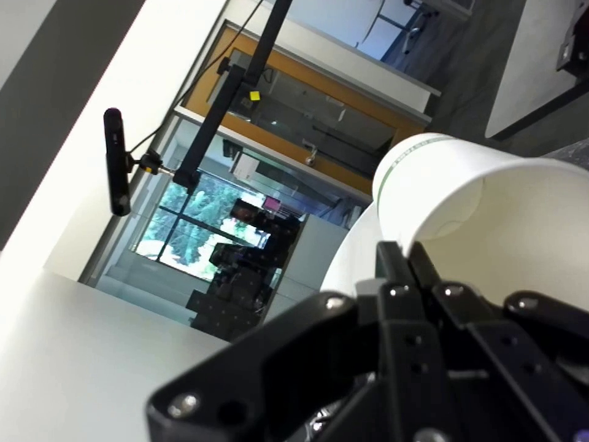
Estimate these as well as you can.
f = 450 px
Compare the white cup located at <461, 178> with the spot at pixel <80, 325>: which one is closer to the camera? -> The white cup located at <461, 178> is closer.
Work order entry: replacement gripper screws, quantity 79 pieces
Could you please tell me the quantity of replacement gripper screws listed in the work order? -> 79 pieces
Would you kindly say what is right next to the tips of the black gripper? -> The rim of a white cup is right next to the gripper's tips.
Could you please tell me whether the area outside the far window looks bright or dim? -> It looks bright, with the greenery outside partly washed out.
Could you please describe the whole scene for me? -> The photo shows a tilted view of an indoor room that looks like a lab or office, with a black gripper in the foreground at a white cup. Behind it are a wood-framed door, glass panels and a window with green foliage outside. A black pole with a dark bar-shaped device attached runs across the upper left.
